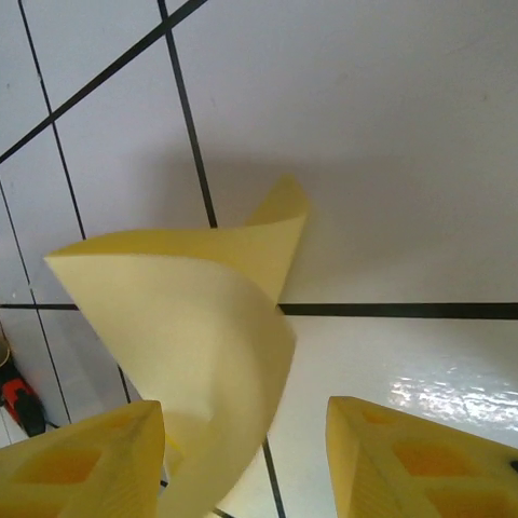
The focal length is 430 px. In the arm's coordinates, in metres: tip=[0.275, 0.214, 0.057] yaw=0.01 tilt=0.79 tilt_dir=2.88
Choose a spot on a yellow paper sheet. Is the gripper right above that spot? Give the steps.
Yellow paper sheet: pixel (180, 302)
Spot straight below the gripper: (350, 349)
Gap right in the image ≈ -0.037 m
Gap up in the image ≈ 0.014 m
Image right, in the arm's axes = (cos(yaw), sin(yaw)) = (cos(0.01), sin(0.01)) = (1.000, 0.010)
Image up, in the arm's axes = (-sin(yaw), cos(yaw)) = (-0.010, 1.000)
Move = gap right × image right + gap up × image up = -0.037 × (1.000, 0.010) + 0.014 × (-0.010, 1.000) = (-0.037, 0.014) m
Goal = tip + move = (0.275, 0.214) + (-0.037, 0.014) = (0.238, 0.228) m
Length of the move = √((-0.037)² + 0.014²) = 0.040 m
Lined up (within 0.02 m)? 0.040 ≥ 0.02, so no
